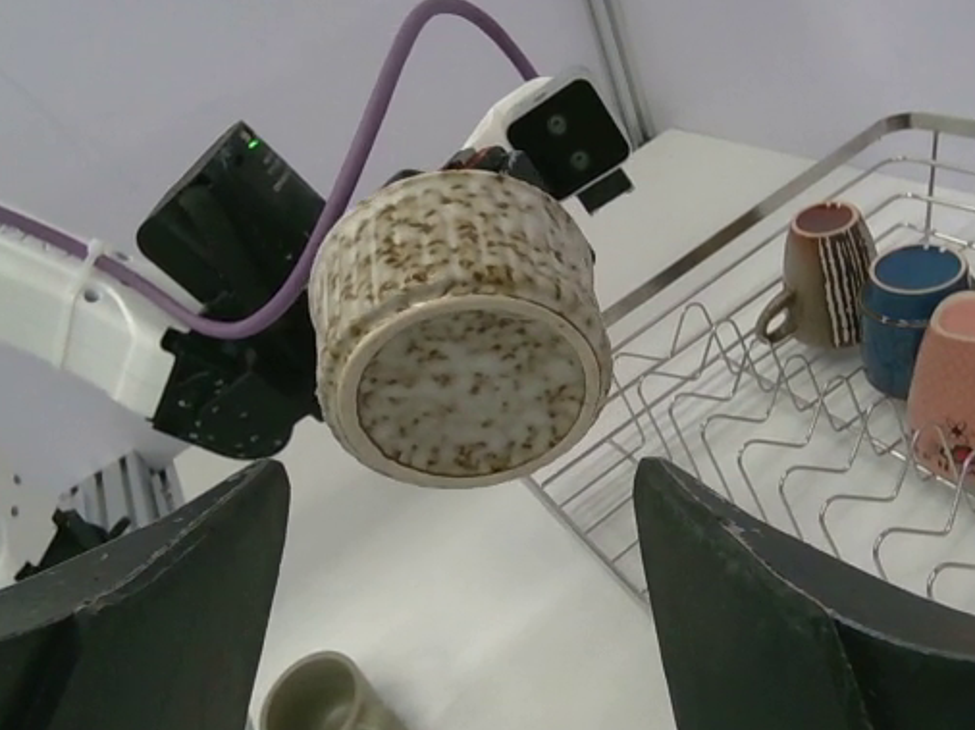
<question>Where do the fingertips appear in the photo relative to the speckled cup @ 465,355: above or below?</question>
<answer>Below</answer>
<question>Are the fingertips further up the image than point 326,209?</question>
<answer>No</answer>
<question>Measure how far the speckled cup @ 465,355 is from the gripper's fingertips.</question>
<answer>2.7 cm</answer>
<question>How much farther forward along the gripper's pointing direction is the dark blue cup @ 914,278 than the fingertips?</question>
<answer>23.8 cm</answer>
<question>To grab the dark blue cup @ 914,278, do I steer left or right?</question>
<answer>Right</answer>
